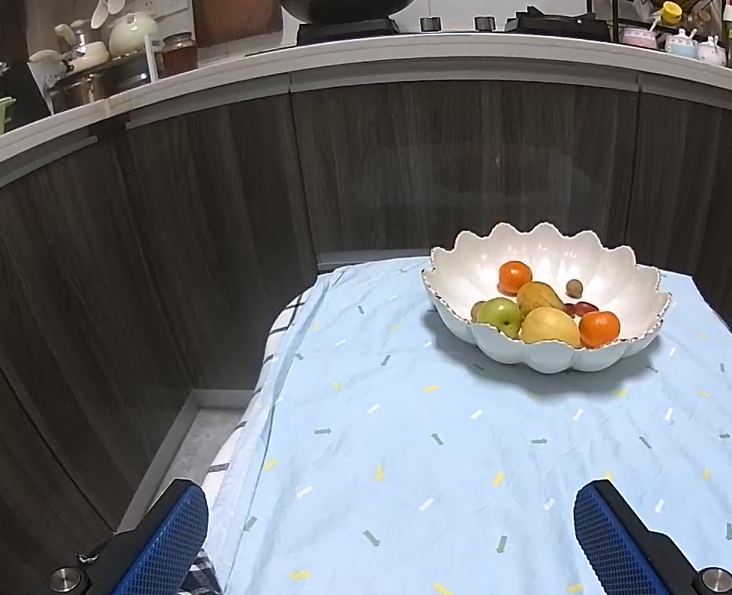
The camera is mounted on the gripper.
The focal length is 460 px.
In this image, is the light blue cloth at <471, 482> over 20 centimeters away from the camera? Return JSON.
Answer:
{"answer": true}
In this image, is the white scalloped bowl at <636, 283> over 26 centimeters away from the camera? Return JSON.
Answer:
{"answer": true}
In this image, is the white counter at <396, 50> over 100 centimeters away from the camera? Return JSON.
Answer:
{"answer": false}
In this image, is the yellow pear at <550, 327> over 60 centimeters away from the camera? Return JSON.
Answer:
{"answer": false}
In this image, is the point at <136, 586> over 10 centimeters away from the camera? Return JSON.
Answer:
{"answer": false}
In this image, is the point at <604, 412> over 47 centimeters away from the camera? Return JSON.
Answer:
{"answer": false}
